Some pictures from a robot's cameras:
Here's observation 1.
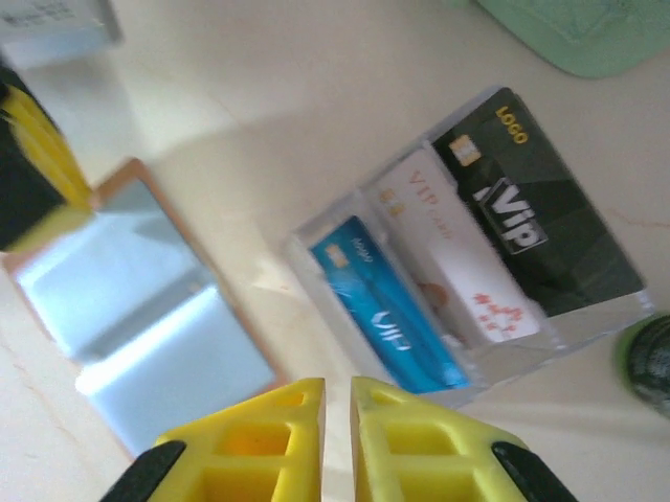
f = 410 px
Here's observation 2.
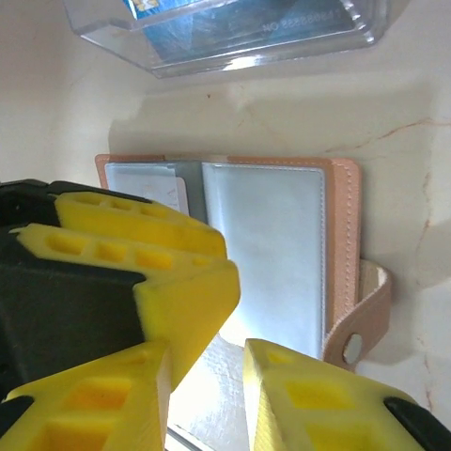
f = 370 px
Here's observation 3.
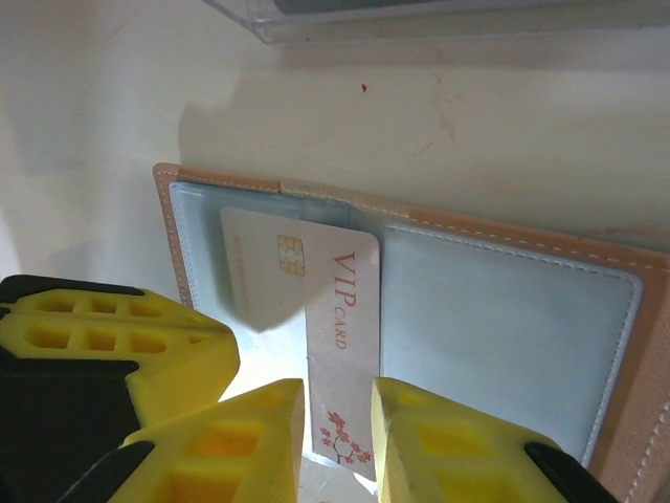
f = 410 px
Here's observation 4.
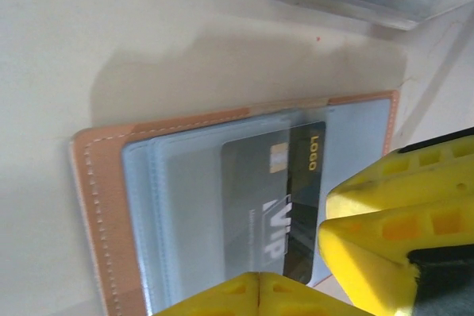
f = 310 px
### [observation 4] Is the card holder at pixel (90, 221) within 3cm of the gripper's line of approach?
nope

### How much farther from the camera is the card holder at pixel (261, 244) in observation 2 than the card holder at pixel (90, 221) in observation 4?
7.2cm

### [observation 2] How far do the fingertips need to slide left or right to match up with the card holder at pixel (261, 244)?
right by 2.3cm

